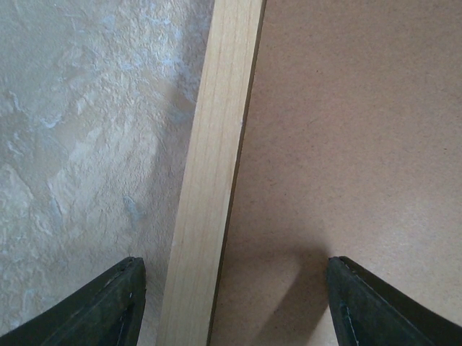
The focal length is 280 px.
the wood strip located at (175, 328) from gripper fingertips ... 25 millimeters
